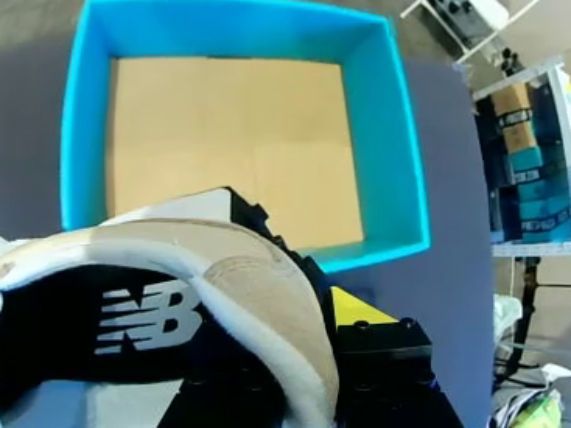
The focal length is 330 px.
Is the point at (332, 372) in front of the point at (147, 134), as seen from the camera? -> yes
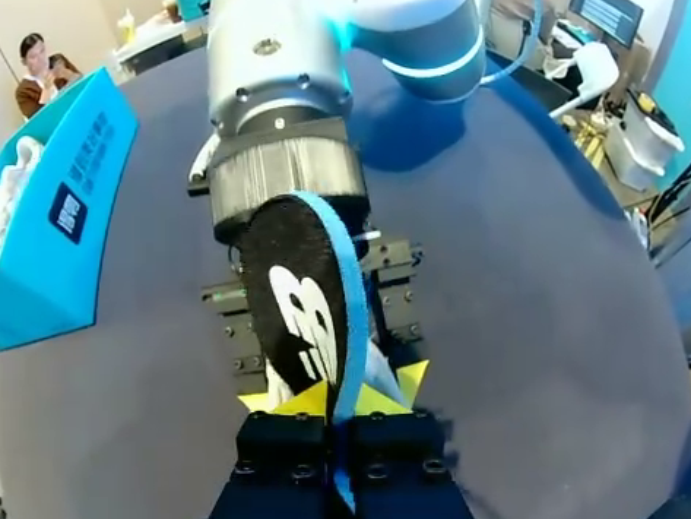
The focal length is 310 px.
Is the point at (533, 331) in front of the point at (311, 18), as seen from the camera? -> no
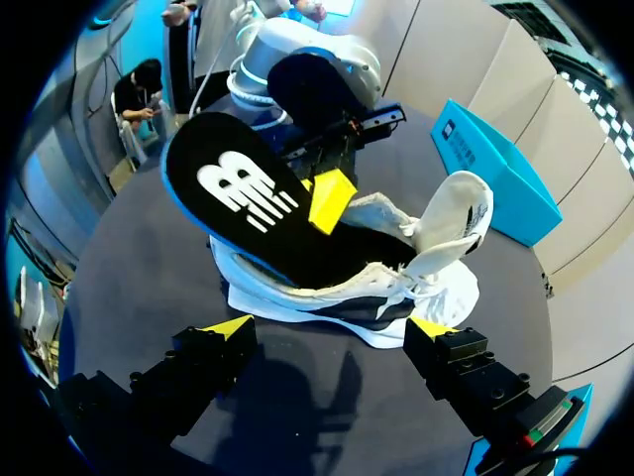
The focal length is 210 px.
Is the point at (333, 219) in front of the point at (459, 280), as seen from the camera? -> yes
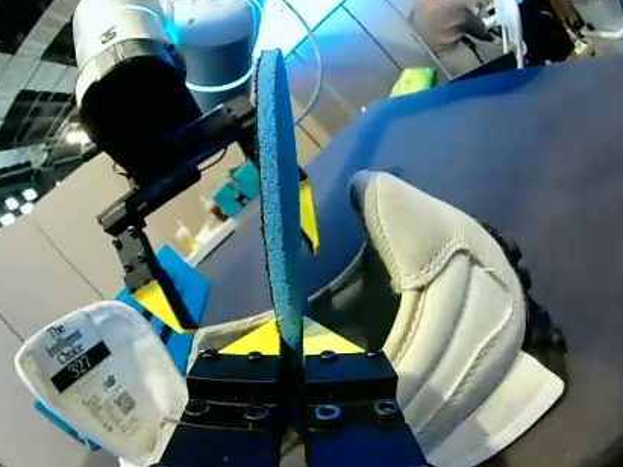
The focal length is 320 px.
Is the point at (482, 52) in front of the point at (470, 229), as seen from the camera? -> no
